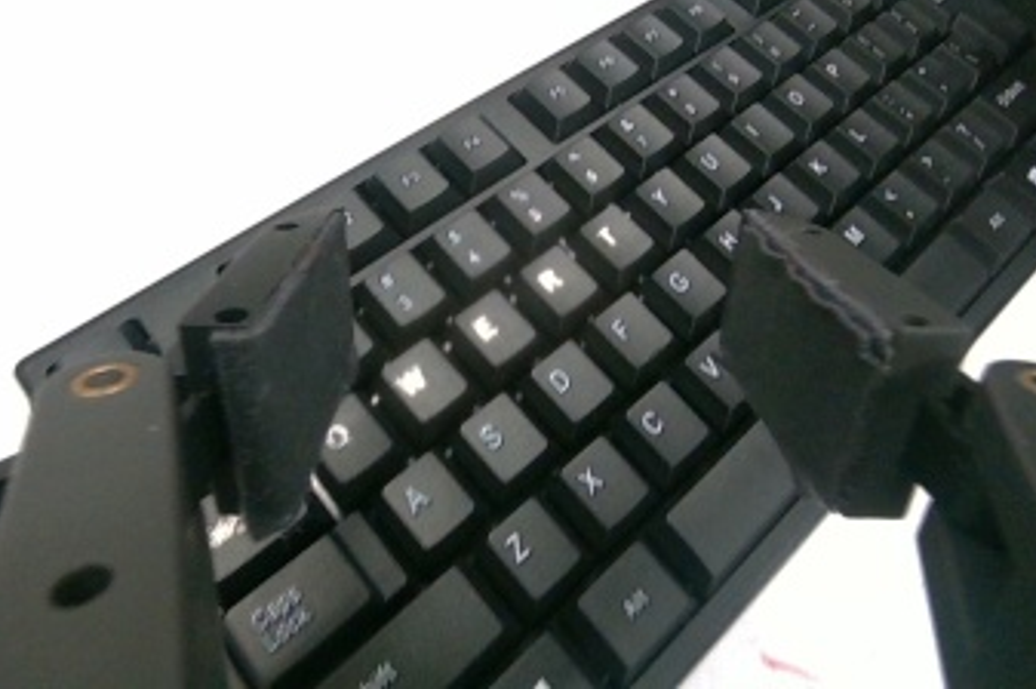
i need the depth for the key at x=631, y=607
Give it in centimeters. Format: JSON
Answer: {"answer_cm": 12.1}
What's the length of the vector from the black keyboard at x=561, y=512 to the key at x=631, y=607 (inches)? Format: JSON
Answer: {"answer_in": 0.8}
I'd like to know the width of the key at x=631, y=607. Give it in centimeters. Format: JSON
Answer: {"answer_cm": 2.1}
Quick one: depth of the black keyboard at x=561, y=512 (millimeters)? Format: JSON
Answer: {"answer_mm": 129}
